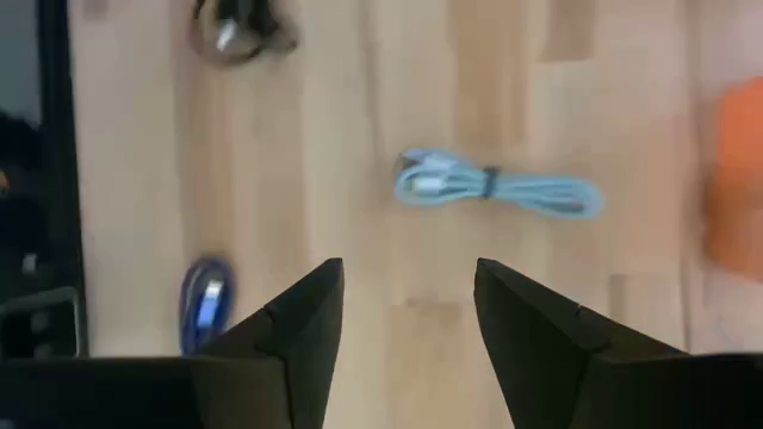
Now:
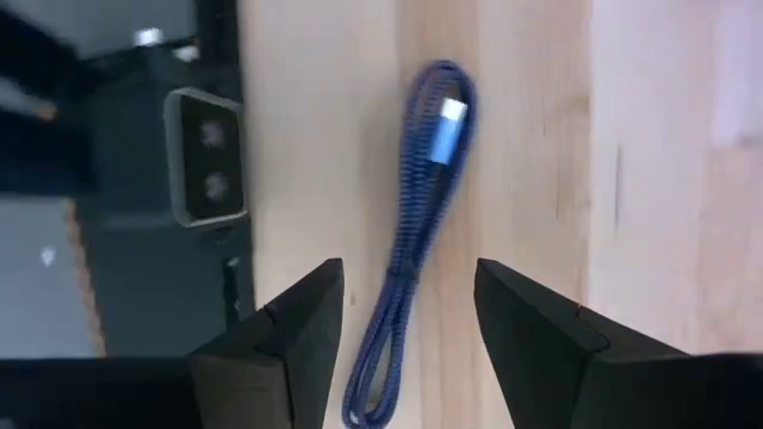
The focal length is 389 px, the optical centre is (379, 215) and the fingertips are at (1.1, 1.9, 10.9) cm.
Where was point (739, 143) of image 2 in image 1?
[407, 304]
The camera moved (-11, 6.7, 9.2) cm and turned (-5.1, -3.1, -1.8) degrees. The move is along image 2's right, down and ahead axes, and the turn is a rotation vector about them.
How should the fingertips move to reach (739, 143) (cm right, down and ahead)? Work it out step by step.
Same point in image 1: (407, 304)
Lens distortion: small
Corrected for the turn = (407, 304) rotated by (5.1, 3.1, 1.8) degrees = (425, 270)
Parallax in x = 425 - 739 = -314 px
Pixels from centre = 425 - 379 = 46 px
Depth = (focal length * move right - pixels from centre * move ahead) / parallax = (389 * (-11) - 46 * 9.2) / (-314) = (-4279 - 423.2) / (-314) = -4702.2 / (-314) = 15.0 cm
Right of the camera: about 14.1 cm
Down from the camera: about -2.8 cm
From the fingertips = (right, down, depth) - fingertips = (14.1, -2.8, 15.0) - (1.1, 1.9, 10.9) = (13.0, -4.7, 4.1) cm
Between the fingers? no
